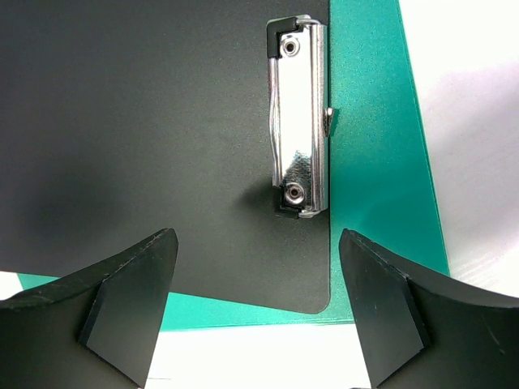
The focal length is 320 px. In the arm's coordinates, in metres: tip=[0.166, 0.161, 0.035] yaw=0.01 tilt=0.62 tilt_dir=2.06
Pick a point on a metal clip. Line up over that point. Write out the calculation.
Metal clip: at (298, 117)
Where the gripper would land: (274, 215)
Offset right in the image ≈ 0.012 m
Offset up in the image ≈ 0.053 m
Image right, in the arm's axes = (cos(yaw), sin(yaw)) = (cos(0.01), sin(0.01)) = (1.000, 0.010)
Image up, in the arm's axes = (-sin(yaw), cos(yaw)) = (-0.010, 1.000)
Move = offset right × image right + offset up × image up = 0.012 × (1.000, 0.010) + 0.053 × (-0.010, 1.000) = (0.011, 0.053) m
Goal = tip + move = (0.166, 0.161) + (0.011, 0.053) = (0.177, 0.214) m
Length of the move = √(0.011² + 0.053²) = 0.054 m
Lined up before the move (within 0.02 m)? 0.054 ≥ 0.02, so no
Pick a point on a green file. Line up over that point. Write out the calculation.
Green file: at (373, 146)
Where the gripper would land: (274, 215)
Offset right in the image ≈ 0.048 m
Offset up in the image ≈ 0.039 m
Image right, in the arm's axes = (cos(yaw), sin(yaw)) = (cos(0.01), sin(0.01)) = (1.000, 0.010)
Image up, in the arm's axes = (-sin(yaw), cos(yaw)) = (-0.010, 1.000)
Move = offset right × image right + offset up × image up = 0.048 × (1.000, 0.010) + 0.039 × (-0.010, 1.000) = (0.048, 0.039) m
Goal = tip + move = (0.166, 0.161) + (0.048, 0.039) = (0.214, 0.200) m
Length of the move = √(0.048² + 0.039²) = 0.062 m
Lined up before the move (within 0.02 m)? 0.062 ≥ 0.02, so no
